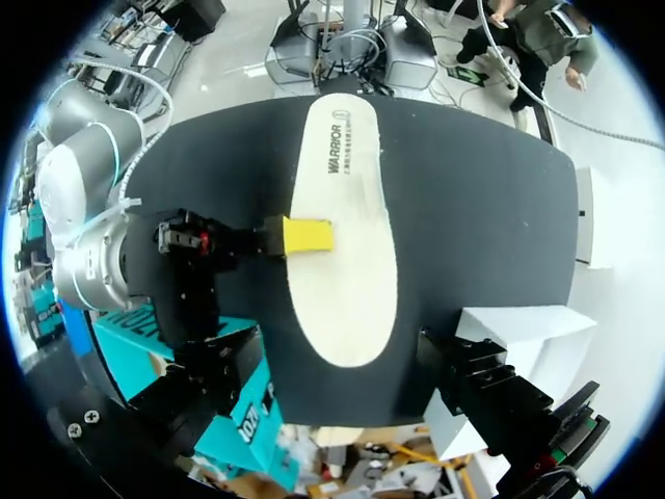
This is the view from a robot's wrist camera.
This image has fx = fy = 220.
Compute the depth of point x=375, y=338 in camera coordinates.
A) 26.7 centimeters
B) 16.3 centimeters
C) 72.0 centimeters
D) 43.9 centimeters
B
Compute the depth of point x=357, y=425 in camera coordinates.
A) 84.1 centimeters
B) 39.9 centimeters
B
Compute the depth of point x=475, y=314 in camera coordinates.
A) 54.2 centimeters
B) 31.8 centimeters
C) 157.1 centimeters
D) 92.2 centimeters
B
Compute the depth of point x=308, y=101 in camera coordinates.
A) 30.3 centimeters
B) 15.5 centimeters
A
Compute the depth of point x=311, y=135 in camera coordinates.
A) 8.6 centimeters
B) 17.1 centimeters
B
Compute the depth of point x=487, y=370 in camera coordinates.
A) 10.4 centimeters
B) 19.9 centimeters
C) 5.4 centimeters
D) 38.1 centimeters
C
